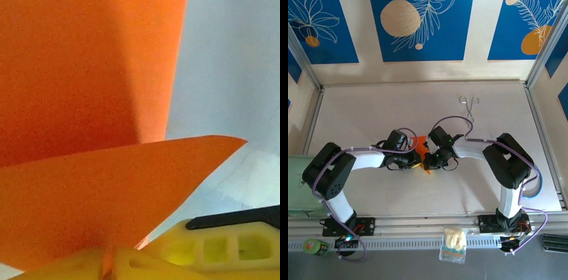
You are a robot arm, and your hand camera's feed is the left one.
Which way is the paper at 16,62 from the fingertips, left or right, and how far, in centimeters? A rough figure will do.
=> 2 cm to the left.
